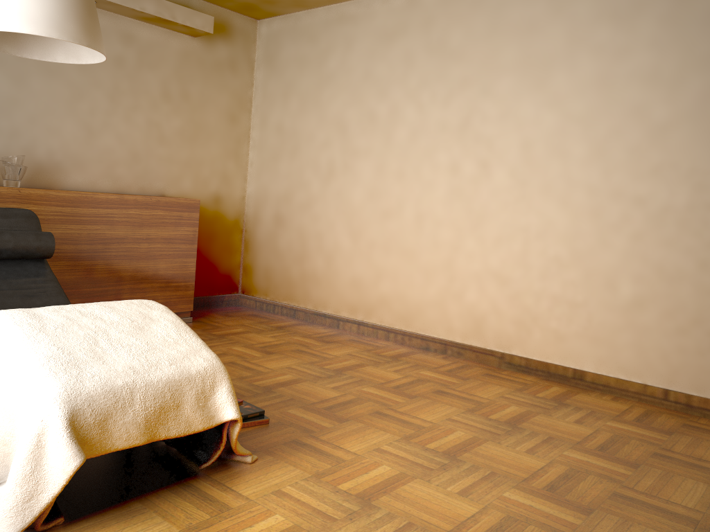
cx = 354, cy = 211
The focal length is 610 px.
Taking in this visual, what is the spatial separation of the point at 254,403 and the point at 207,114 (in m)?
2.84

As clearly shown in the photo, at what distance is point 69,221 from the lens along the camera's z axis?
372cm

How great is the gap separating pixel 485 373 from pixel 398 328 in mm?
817

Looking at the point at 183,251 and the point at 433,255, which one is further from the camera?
the point at 183,251

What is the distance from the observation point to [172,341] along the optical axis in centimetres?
208

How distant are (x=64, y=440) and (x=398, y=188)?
2.98 metres

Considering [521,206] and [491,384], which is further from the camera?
[521,206]

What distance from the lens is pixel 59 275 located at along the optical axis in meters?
3.69

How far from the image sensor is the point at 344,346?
401cm

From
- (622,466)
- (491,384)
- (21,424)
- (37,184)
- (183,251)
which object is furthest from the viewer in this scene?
(183,251)

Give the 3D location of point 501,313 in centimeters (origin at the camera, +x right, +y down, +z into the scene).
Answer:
(90, 63, 375)

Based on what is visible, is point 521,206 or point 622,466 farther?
point 521,206

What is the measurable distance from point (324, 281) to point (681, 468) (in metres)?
2.80

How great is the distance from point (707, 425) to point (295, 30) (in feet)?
12.8

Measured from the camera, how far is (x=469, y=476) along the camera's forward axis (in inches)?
84.9

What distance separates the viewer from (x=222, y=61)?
505 centimetres

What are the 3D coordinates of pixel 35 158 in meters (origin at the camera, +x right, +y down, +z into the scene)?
(-2.07, -0.34, 3.97)

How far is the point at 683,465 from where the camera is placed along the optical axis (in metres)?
2.40

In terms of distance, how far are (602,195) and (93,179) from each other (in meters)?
3.32

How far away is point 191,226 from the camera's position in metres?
4.39

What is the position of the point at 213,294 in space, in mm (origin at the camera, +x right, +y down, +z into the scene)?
(-1183, 700, 5111)

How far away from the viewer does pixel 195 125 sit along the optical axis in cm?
489

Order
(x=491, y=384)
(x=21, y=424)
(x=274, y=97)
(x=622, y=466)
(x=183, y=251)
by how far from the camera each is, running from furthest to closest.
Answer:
(x=274, y=97) > (x=183, y=251) > (x=491, y=384) > (x=622, y=466) > (x=21, y=424)
